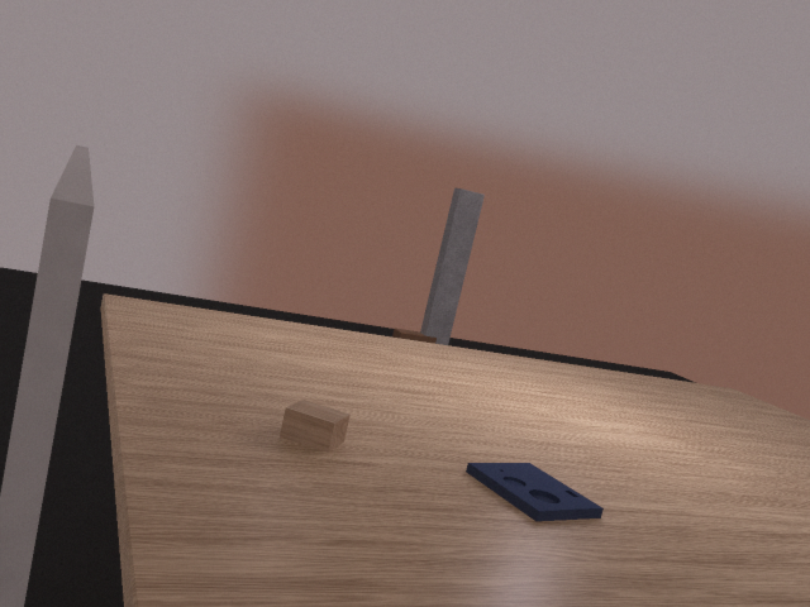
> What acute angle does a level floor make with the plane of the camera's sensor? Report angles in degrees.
82°
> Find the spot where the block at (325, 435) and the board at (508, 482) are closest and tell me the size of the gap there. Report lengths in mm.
146 millimetres
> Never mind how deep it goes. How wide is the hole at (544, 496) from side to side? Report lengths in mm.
35 millimetres
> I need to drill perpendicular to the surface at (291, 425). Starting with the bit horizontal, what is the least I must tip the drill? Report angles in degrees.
0°
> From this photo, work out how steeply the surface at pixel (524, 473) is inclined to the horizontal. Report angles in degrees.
1°
